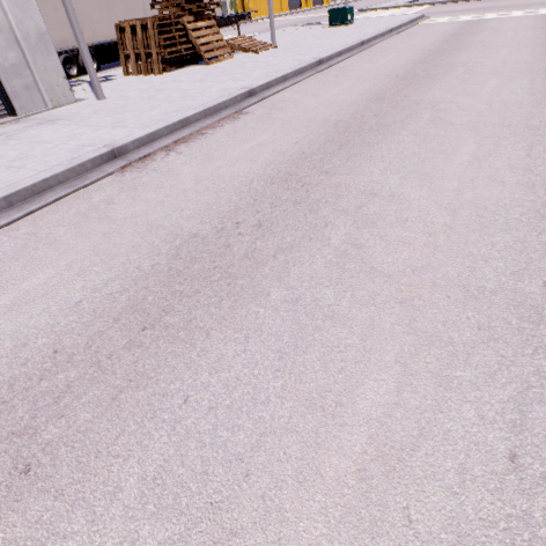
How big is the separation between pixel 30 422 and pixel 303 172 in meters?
4.70

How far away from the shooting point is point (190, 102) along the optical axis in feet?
32.7

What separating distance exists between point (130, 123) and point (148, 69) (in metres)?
8.29

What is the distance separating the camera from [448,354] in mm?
2659

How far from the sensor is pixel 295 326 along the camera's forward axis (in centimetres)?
307

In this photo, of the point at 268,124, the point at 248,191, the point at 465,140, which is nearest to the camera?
the point at 248,191

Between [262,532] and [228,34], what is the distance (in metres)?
42.1

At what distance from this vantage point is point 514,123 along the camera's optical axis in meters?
6.68

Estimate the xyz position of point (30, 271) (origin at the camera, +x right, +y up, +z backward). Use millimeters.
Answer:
(-2774, 9, -4286)

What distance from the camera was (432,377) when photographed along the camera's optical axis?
2512 mm

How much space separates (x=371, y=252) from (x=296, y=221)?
1.11 meters

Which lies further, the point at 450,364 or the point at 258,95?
the point at 258,95

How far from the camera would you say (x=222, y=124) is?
882 centimetres

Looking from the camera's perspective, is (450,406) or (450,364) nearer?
(450,406)

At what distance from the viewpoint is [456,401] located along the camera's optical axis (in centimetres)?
234

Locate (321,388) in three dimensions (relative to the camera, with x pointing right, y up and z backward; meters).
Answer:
(0.34, -0.81, -2.54)

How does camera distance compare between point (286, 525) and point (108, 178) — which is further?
point (108, 178)

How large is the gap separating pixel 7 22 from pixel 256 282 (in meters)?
12.4

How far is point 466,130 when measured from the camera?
6650mm

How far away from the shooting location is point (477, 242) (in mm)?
3787

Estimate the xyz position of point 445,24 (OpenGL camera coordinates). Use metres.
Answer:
(9.99, 14.24, -21.99)

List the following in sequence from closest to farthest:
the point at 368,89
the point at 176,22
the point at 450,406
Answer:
the point at 450,406 → the point at 368,89 → the point at 176,22

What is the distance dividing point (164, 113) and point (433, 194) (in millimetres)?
6963
